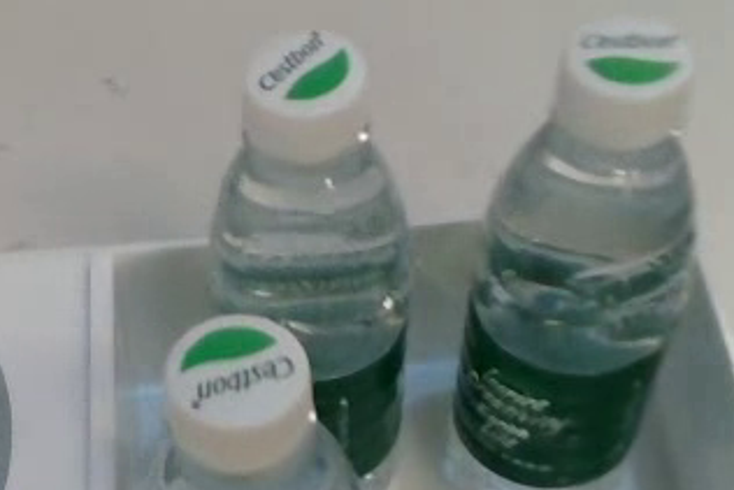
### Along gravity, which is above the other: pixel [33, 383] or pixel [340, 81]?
pixel [340, 81]

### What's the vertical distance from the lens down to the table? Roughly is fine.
0.43 m

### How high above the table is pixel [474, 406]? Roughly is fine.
0.06 m

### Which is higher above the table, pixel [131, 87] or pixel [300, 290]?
pixel [300, 290]

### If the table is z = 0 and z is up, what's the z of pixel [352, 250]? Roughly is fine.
0.14 m

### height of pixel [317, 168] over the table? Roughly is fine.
0.17 m

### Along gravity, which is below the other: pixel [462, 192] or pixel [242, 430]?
pixel [462, 192]

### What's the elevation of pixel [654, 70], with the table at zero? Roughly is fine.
0.19 m

